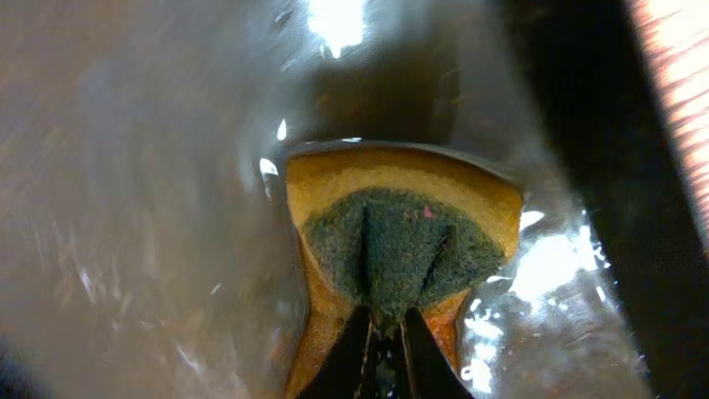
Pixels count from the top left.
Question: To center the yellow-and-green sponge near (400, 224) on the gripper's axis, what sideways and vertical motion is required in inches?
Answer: Right 0.2 in / up 0.9 in.

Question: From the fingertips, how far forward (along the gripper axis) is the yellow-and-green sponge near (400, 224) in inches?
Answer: 0.3 in.

